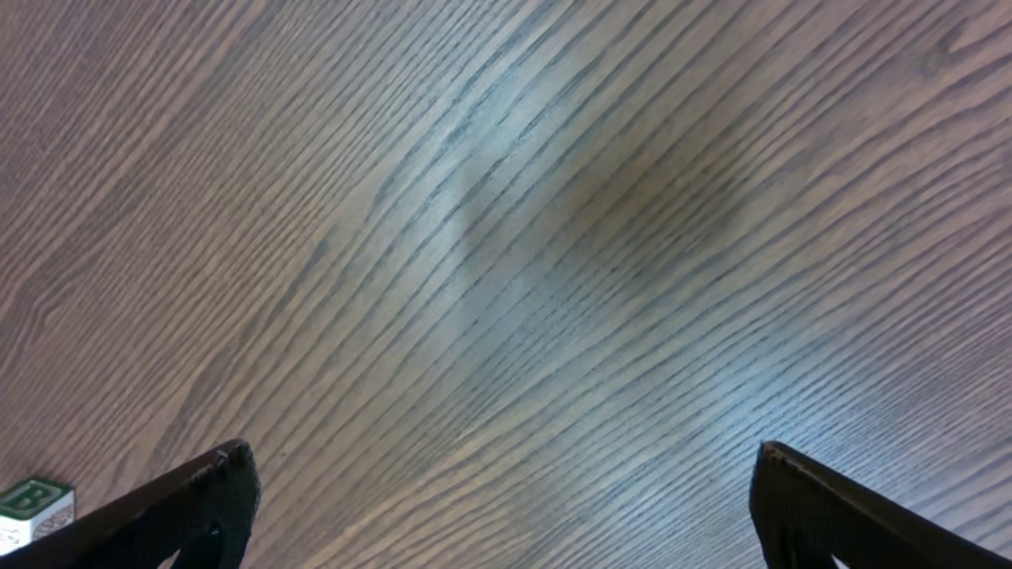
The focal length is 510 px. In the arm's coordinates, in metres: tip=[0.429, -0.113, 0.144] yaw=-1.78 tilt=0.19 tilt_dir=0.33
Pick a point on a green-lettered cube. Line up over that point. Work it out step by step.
Green-lettered cube: pixel (37, 503)
Where the gripper would land: (535, 274)
Error right in the image ≈ -0.288 m
Error up in the image ≈ -0.145 m
Image right, in the arm's axes = (cos(yaw), sin(yaw)) = (cos(-1.78), sin(-1.78)) = (-0.208, -0.978)
Image up, in the arm's axes = (-sin(yaw), cos(yaw)) = (0.978, -0.208)
Move = error right * image right + error up * image up = -0.288 * (-0.208, -0.978) + (-0.145) * (0.978, -0.208) = (-0.082, 0.312) m
New position = tip + move = (0.429, -0.113) + (-0.082, 0.312) = (0.347, 0.199) m
Length of the move = sqrt((-0.082)^2 + 0.312^2) = 0.323 m
Lined up to begin with (within 0.02 m)? 0.323 >= 0.02, so no
